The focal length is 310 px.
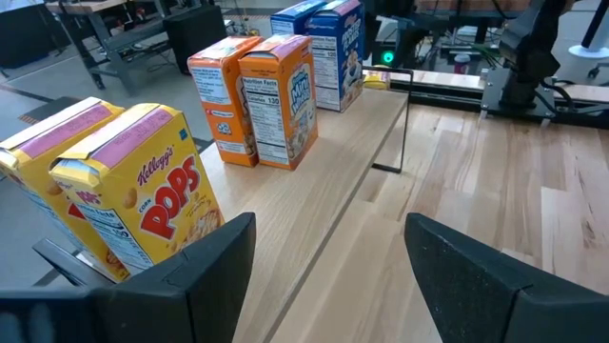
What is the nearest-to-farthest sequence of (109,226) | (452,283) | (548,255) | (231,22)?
(452,283) < (109,226) < (548,255) < (231,22)

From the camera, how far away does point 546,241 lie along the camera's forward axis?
0.399 m

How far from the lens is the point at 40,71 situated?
4.037 metres

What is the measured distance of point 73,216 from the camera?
0.666 feet

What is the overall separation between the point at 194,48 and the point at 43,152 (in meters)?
3.405

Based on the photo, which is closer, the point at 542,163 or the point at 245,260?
the point at 245,260

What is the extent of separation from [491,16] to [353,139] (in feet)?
4.762

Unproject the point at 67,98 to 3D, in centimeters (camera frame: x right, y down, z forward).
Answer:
(-255.0, -80.2, 324.8)

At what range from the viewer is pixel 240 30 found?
416.6cm

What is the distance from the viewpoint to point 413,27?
47.1 cm

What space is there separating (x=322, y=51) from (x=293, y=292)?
0.873ft

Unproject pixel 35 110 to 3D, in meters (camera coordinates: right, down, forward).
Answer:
(-2.765, -0.652, 3.114)

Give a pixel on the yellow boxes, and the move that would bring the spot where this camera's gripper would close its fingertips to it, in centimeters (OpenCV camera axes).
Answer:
[142, 199], offset (-10.9, -0.4, 7.4)

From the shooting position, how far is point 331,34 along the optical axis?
34.2 cm

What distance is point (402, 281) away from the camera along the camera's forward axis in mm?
380

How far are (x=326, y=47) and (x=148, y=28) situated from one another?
360.5cm

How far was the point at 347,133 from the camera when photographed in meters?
0.377

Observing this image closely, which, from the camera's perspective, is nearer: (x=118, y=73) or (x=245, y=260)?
(x=245, y=260)
